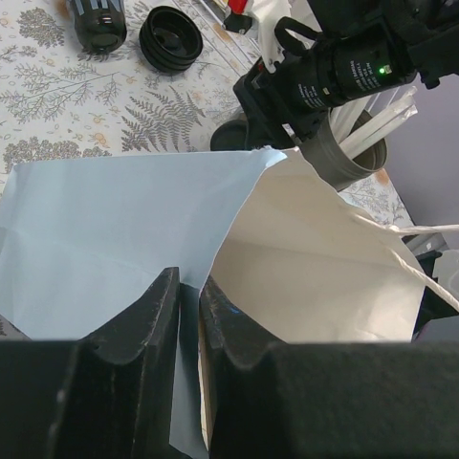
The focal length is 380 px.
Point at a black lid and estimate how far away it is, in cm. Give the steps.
Position in the image: (169, 37)
Edges: (147, 18), (191, 62)
Apparent size = √((191 - 147)² + (62 - 18)²) = 62 px
Actual size ≈ 8.4 cm
Distance = focal length · actual size / apparent size = 380 · 8.4 / 62 = 51.5 cm
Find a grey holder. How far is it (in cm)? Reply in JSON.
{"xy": [341, 171], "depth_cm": 47.0}
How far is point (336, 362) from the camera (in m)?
0.032
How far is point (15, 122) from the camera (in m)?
0.440
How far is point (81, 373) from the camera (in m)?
0.038
